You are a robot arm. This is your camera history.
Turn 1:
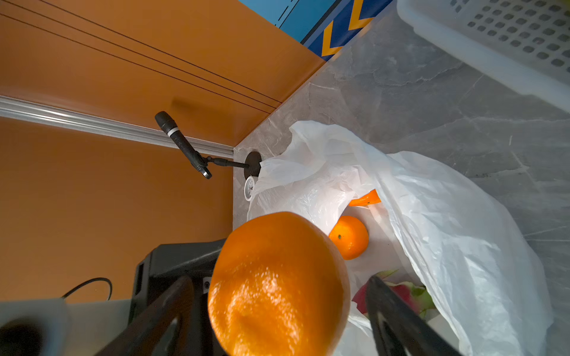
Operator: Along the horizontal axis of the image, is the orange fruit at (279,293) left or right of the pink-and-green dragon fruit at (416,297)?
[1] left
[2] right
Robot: [1] left
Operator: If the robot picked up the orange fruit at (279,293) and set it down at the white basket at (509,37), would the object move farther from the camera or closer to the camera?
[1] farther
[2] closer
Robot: [1] farther
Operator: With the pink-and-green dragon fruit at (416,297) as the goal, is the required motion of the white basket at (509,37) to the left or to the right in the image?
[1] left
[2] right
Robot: [1] left
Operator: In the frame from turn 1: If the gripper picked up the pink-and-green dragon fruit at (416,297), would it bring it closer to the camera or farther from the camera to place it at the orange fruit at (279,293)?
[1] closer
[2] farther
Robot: [1] closer
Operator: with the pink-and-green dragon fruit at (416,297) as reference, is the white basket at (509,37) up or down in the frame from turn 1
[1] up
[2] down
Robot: [1] up
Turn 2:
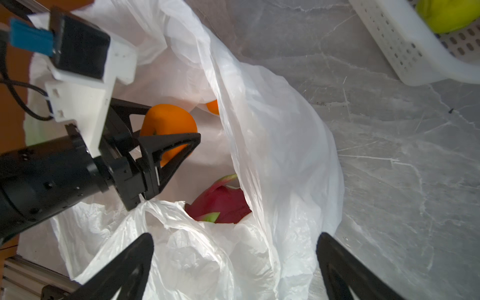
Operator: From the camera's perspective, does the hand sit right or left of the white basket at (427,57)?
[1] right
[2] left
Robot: [2] left
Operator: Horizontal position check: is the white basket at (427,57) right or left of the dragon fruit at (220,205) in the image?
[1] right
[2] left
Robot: [1] right
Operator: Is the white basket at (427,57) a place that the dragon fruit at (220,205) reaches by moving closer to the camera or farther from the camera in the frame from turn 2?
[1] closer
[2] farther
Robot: [1] closer
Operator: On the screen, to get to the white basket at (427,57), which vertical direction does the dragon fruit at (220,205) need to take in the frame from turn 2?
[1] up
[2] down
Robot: [1] up
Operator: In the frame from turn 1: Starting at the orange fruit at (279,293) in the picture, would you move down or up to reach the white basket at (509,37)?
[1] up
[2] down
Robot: [1] up
